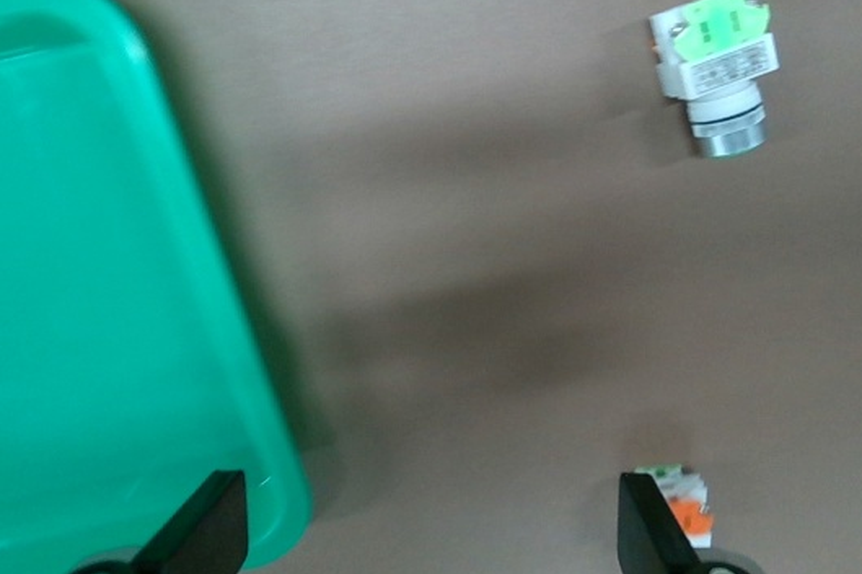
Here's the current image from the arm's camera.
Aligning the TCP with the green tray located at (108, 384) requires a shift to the left.
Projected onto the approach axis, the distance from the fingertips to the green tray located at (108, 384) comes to 12.9 centimetres.
